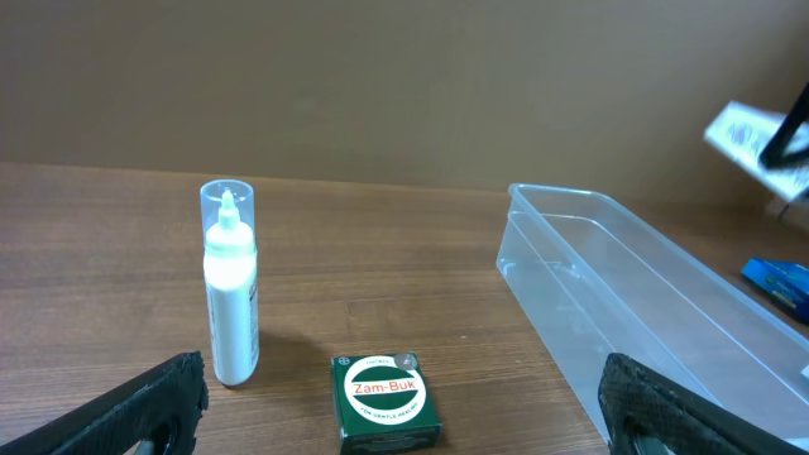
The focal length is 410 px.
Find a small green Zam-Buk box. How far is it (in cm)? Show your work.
Pixel: (388, 424)
Opposite edges: (335, 406), (432, 401)
Size in pixels = √((432 - 335)² + (406 - 401)²) = 97 px
Real size ≈ 6.4 cm
Distance = focal length · real size / size in pixels = 410 · 6.4 / 97 = 27.1 cm
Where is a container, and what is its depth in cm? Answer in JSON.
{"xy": [641, 298], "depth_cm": 41.8}
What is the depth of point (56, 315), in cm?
31.3
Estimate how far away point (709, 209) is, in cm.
81.7
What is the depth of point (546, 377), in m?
0.348
